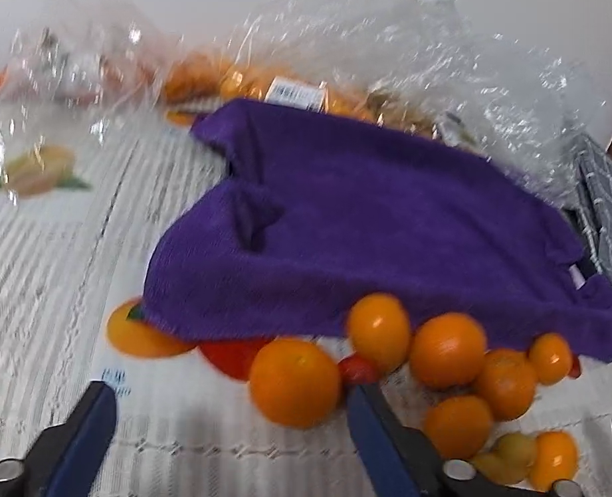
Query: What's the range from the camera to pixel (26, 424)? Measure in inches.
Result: About 5.1 inches from the camera.
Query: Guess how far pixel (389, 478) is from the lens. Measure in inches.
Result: Pixel (389, 478) sits about 3.2 inches away.
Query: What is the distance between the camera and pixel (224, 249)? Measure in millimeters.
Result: About 188 millimeters from the camera.
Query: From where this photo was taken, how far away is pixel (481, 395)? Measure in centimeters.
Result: 19.4 centimeters or so.
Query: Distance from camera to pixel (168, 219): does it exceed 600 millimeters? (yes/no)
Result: No.
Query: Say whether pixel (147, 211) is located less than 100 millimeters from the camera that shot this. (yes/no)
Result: No.
